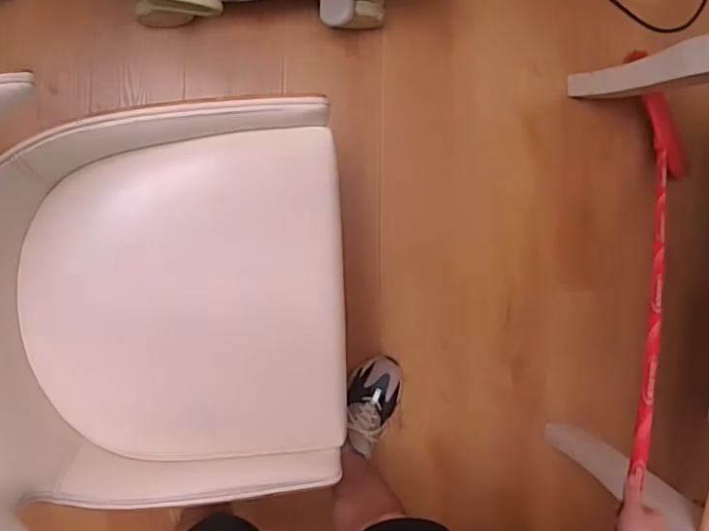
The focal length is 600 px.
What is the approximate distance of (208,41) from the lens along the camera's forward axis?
45.16 inches

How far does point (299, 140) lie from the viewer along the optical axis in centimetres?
76.4

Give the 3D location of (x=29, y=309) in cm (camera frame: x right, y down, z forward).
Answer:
(-44.5, 4.3, 73.4)

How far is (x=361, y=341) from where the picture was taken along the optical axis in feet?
4.266

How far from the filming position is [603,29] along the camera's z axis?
4.194ft

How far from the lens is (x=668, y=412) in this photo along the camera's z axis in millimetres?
1422

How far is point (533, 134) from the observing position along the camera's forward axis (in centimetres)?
126.4

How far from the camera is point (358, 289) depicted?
1268 mm

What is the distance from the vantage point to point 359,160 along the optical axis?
4.007 ft

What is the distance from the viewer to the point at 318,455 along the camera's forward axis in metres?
0.805
